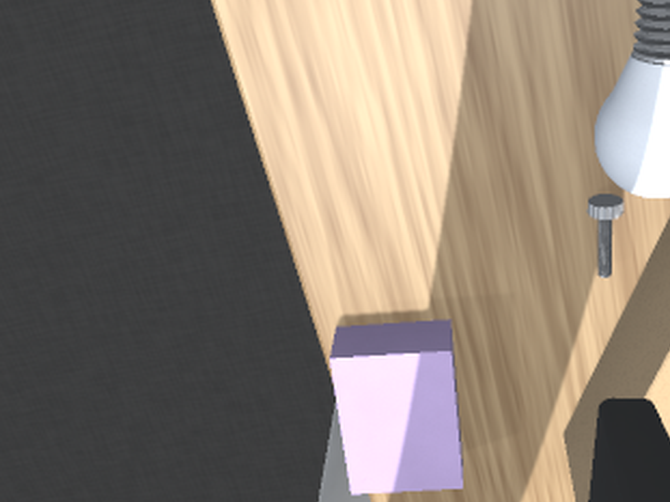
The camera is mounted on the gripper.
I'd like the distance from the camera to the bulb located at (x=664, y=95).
About 322 mm
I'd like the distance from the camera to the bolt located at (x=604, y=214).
About 371 mm
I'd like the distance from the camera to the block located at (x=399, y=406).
About 407 mm
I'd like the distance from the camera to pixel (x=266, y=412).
About 1324 mm
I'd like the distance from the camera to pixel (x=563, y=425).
About 435 mm
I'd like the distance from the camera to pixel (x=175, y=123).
About 1150 mm
